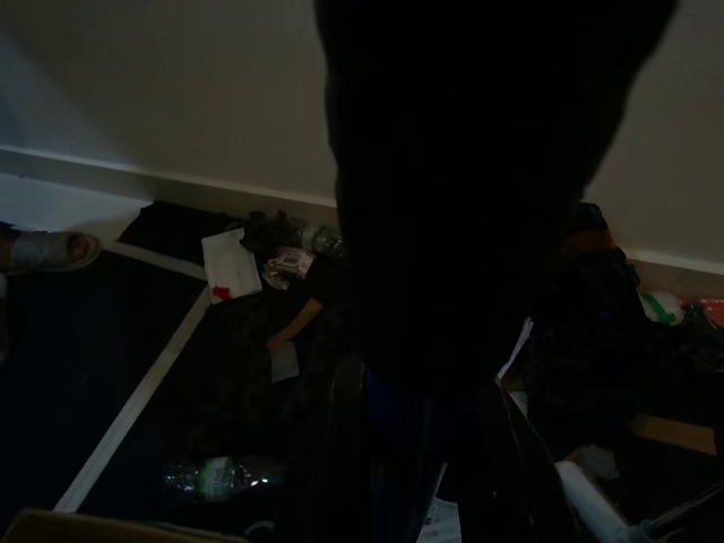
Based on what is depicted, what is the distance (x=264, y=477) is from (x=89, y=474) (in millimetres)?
300

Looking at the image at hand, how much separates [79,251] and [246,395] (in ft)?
1.832

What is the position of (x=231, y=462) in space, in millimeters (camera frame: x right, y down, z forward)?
(-198, 276, 666)

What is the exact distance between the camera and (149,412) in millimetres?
774

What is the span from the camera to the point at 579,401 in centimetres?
68.8

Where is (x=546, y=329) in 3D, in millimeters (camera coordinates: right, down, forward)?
(289, 93, 742)

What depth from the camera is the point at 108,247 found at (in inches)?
40.49

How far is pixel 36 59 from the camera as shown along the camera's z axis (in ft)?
2.921

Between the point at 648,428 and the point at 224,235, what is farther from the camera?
the point at 224,235

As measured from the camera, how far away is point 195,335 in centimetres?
85.7

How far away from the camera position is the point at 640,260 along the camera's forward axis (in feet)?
2.553

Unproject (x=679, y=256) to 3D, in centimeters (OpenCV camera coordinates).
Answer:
(51.9, -2.6, 76.5)

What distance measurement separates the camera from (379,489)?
0.081 meters

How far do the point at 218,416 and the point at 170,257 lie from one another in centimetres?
41.8

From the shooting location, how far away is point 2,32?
866mm

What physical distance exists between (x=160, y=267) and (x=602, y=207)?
33.73 inches

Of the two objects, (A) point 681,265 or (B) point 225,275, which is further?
(B) point 225,275

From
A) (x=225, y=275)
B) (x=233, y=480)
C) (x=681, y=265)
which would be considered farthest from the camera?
(x=225, y=275)

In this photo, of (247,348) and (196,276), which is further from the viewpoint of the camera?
(196,276)

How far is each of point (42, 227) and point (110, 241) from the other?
20.1 centimetres

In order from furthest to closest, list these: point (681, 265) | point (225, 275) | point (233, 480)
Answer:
point (225, 275) > point (681, 265) > point (233, 480)

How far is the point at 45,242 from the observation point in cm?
98.8

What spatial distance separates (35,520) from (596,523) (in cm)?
63.3
